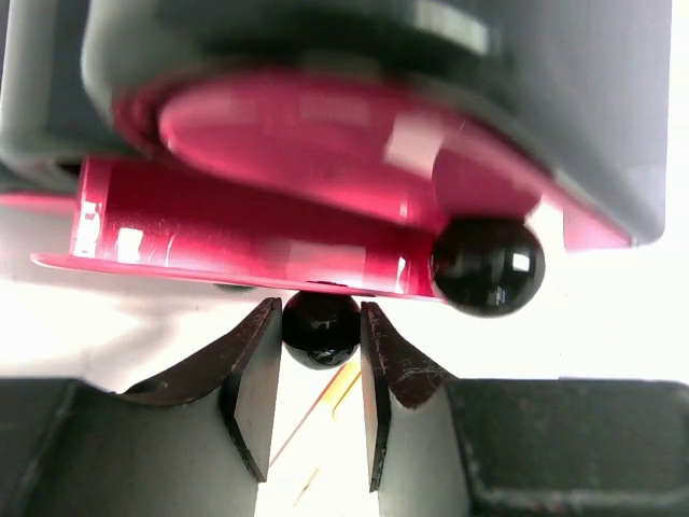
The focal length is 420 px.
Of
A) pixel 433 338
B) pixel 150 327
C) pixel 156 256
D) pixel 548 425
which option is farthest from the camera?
pixel 433 338

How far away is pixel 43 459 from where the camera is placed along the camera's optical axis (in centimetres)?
3.7

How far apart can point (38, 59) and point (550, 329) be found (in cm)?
71.9

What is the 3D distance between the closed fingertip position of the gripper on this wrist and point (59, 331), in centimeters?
11.2

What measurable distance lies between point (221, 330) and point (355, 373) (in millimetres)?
120

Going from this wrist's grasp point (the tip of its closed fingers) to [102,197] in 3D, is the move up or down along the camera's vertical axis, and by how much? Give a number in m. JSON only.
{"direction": "up", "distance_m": 0.034}

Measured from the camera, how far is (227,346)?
0.100 meters

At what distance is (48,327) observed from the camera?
17.0 centimetres

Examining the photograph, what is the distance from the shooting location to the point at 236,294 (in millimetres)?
236

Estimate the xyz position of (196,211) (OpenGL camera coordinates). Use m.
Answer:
(-0.043, 0.016, -0.130)

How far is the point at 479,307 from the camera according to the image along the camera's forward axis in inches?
4.25

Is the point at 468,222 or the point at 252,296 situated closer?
the point at 468,222

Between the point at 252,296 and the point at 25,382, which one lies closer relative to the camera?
the point at 25,382

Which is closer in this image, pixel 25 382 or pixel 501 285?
pixel 25 382

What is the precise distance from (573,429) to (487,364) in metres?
0.491

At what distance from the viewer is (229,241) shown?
14.0 centimetres

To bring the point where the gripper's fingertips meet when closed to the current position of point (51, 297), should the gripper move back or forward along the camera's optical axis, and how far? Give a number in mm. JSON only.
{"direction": "forward", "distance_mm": 21}

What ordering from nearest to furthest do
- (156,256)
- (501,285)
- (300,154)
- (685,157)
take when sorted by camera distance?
(300,154)
(501,285)
(156,256)
(685,157)

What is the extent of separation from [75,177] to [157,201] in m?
0.022

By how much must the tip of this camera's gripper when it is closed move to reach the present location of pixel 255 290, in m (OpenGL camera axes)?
(-0.041, 0.001, -0.096)

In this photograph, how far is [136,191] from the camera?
0.115 meters

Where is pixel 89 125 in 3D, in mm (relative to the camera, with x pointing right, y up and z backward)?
(-49, 27, -83)

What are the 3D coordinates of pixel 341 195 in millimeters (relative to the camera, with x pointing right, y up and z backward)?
(1, 15, -95)

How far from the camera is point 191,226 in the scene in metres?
0.130

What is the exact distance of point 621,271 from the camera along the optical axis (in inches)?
27.71

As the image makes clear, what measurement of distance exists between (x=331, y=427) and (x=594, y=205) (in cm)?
24.3

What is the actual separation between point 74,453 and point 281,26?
0.157ft
